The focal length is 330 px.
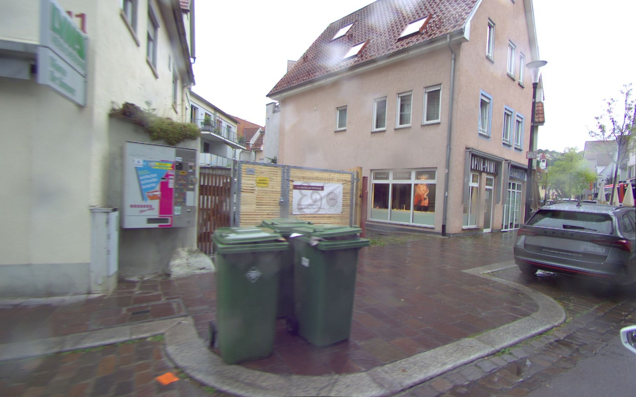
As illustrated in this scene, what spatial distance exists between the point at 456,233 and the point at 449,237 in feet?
2.99

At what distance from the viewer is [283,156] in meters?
17.8

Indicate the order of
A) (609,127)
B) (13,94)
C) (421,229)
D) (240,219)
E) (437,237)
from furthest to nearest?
(609,127) > (421,229) > (437,237) > (240,219) > (13,94)

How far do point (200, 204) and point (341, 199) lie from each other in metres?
3.68

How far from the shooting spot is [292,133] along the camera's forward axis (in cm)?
1721

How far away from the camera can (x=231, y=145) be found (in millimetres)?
37351

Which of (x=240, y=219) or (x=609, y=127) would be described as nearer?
(x=240, y=219)

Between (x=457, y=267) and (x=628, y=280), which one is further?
(x=457, y=267)

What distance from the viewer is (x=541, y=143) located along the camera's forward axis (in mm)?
9004

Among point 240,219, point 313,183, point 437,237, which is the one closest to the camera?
point 240,219

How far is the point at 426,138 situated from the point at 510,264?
21.2ft

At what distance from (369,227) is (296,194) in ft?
19.2

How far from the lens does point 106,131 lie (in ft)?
15.6

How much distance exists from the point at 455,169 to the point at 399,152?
2156 mm

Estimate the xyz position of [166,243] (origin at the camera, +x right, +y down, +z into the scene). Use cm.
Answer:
(-251, 67, 532)

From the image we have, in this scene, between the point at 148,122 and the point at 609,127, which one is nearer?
the point at 148,122

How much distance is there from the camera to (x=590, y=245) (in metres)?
5.19

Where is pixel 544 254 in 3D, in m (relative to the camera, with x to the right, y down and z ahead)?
(3.86, 0.89, 5.62)

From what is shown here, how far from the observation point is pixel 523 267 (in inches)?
230

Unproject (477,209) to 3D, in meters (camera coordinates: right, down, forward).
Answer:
(6.04, 0.31, 12.53)

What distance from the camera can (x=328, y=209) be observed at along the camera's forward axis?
826 centimetres

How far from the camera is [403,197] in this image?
1663cm

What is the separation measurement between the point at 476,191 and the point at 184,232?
10.8m
